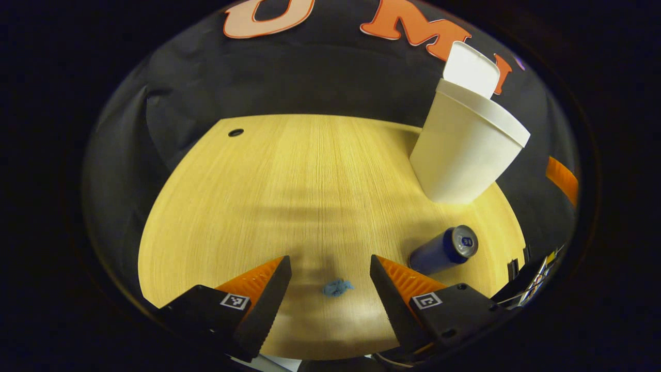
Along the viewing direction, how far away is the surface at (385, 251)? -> About 234 millimeters from the camera.
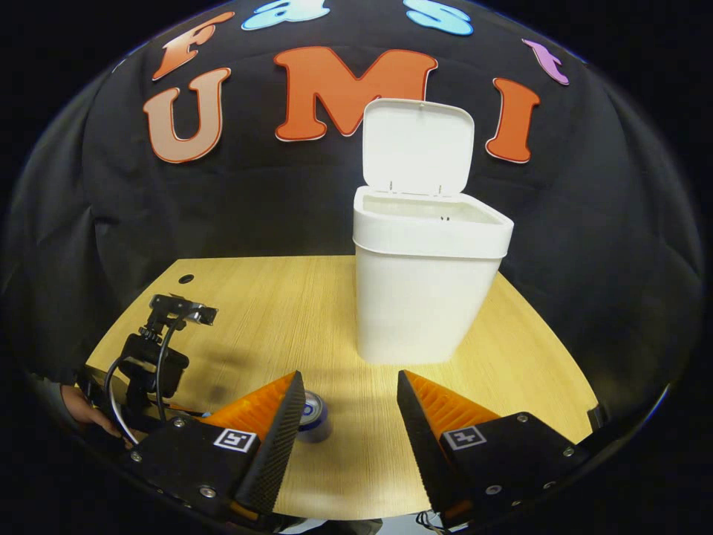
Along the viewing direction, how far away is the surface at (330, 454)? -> About 241 millimeters from the camera.
